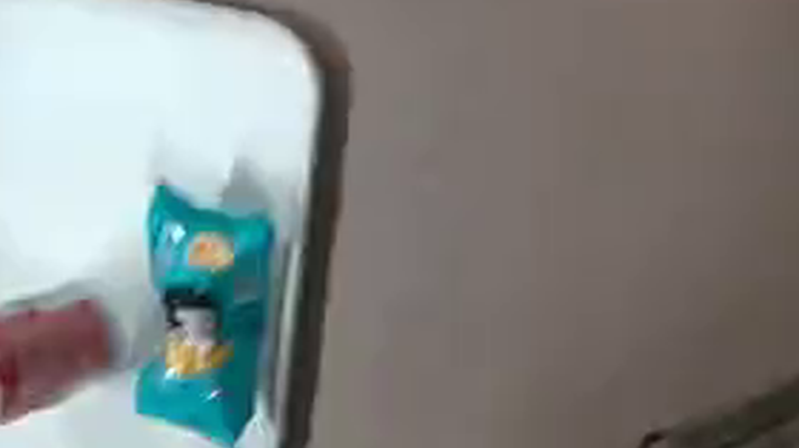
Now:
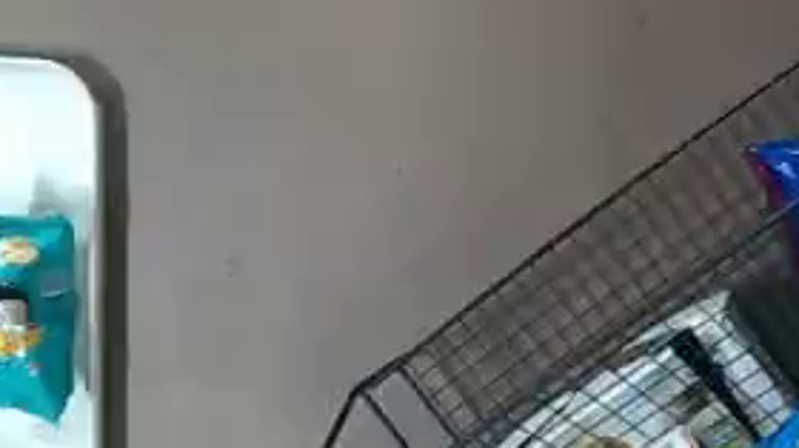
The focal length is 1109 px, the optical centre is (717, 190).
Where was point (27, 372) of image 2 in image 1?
[206, 395]
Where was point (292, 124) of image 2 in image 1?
[553, 143]
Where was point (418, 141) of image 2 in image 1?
[707, 188]
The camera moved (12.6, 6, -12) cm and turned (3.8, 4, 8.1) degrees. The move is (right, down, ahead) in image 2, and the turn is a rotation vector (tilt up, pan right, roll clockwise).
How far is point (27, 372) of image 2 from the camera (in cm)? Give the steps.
Same point in image 1: (206, 395)
Lens distortion: small
With the camera's turn undone = (206, 395) rotated by (-3.8, -4, -8.1) degrees = (141, 560)
Disparity in y = 560 - 372 = 188 px
Pixels from centre = 560 - 190 = 370 px
Depth = (focal length · move down - pixels from centre · move ahead) / disparity = (1109 · 6 - 370 · (-12)) / 188 = (6654 - (-4440)) / 188 = 11094 / 188 = 59.0 cm
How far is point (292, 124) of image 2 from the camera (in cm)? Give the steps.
Same point in image 1: (553, 143)
Lens distortion: small
With the camera's turn undone = (553, 143) rotated by (-3.8, -4, -8.1) degrees = (473, 246)
Disparity in x = 473 - 292 = 181 px
Pixels from centre = 473 - 717 = -244 px
Depth = (focal length · move right - pixels from centre · move ahead) / disparity = (1109 · 12.6 - (-244) · (-12)) / 181 = (13973.4 - 2928) / 181 = 11045.4 / 181 = 61.0 cm
